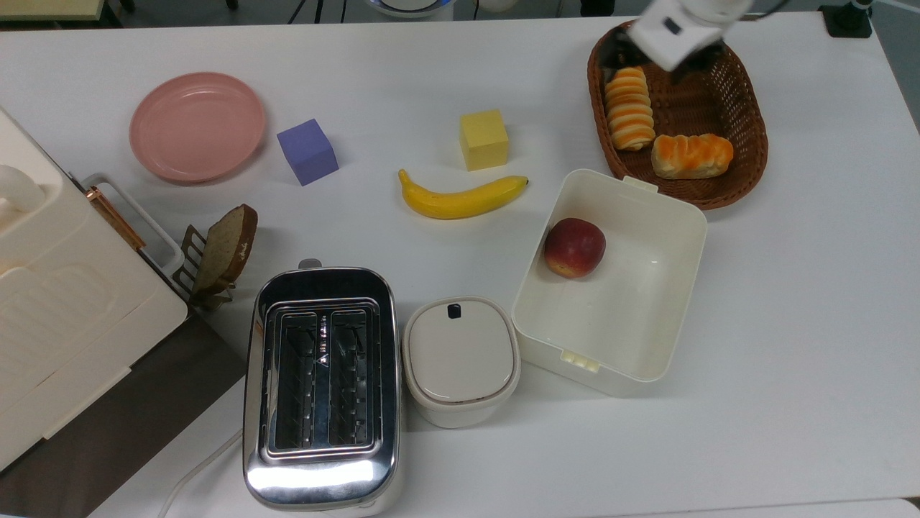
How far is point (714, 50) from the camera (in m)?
0.800
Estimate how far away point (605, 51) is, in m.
0.837
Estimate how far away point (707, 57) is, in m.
0.813
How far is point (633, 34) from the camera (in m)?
0.702
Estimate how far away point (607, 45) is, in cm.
81.8
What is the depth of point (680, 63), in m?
0.821
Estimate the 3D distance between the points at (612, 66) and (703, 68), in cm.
11.9
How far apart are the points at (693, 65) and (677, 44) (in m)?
0.182
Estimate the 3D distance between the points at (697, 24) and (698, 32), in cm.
0.8
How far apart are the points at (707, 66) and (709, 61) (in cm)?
1.2
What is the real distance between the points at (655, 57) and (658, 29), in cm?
2.9
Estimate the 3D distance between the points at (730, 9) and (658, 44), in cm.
7.6
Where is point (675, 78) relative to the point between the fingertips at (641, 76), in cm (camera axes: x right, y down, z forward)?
4.4, 0.6, -1.0
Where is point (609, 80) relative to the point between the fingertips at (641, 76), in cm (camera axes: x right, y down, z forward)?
-4.8, 0.8, -1.1
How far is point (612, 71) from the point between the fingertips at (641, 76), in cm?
5.5
